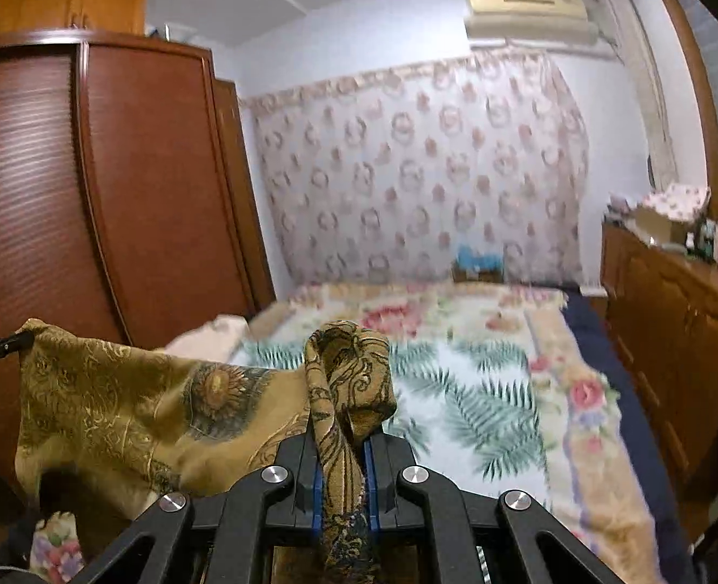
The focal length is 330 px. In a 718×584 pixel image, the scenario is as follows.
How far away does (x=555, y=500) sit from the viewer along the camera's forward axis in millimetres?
466

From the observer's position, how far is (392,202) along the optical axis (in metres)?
2.21

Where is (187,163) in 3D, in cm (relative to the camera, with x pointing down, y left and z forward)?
(-55.2, 69.9, 117.7)

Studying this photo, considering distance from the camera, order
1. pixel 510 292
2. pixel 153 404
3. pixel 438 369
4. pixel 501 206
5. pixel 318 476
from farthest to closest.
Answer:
pixel 501 206 > pixel 510 292 > pixel 438 369 > pixel 153 404 > pixel 318 476

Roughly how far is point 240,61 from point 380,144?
1431mm

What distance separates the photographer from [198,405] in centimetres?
12.6

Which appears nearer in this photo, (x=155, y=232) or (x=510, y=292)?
(x=155, y=232)

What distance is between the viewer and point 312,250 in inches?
98.50

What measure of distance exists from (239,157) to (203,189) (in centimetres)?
104.0

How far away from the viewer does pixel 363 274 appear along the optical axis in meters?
2.44

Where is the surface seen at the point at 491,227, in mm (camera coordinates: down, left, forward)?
(-439, -879, 2059)

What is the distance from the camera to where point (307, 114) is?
7.039ft

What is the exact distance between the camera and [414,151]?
6.732ft

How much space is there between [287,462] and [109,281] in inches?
43.04

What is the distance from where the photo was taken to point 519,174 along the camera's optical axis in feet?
6.16

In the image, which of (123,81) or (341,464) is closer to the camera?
(341,464)

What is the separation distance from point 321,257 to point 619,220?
83.03 inches
